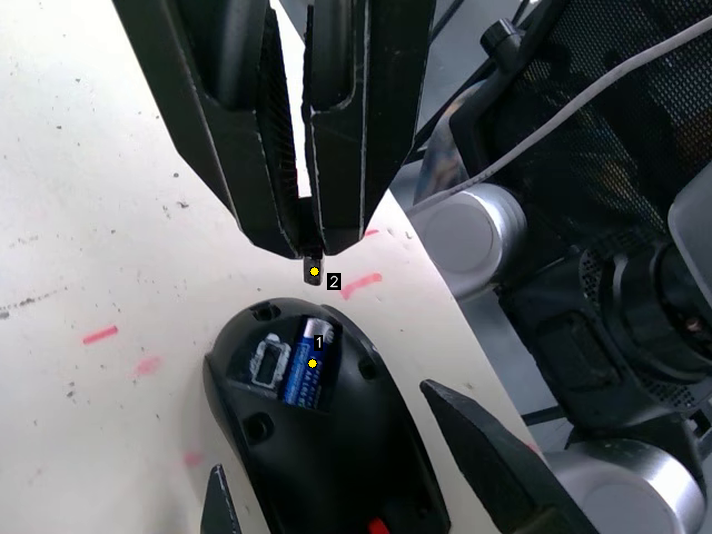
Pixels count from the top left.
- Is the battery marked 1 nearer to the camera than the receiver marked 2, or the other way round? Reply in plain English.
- The receiver sits closer.
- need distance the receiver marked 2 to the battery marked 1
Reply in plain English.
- About 2 inches apart.
